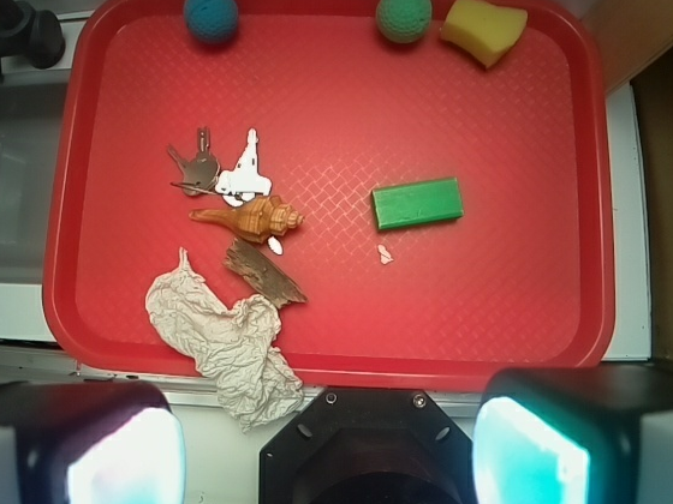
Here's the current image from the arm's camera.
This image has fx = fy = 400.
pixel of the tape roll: not in the image
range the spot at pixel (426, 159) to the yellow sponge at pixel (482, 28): 10.7 cm
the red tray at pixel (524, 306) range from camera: 29.8 cm
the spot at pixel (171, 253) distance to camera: 29.1 cm
